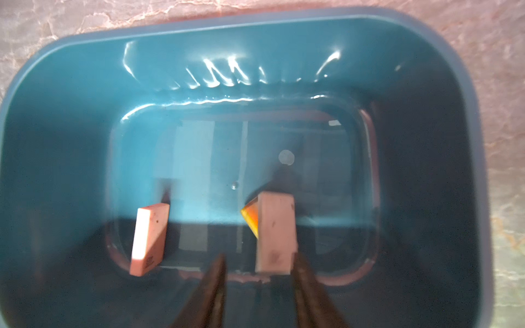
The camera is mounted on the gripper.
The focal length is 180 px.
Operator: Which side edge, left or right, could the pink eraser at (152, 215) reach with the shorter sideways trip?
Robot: left
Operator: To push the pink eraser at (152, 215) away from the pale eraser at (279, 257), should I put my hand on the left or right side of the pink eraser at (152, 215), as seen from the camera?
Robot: right
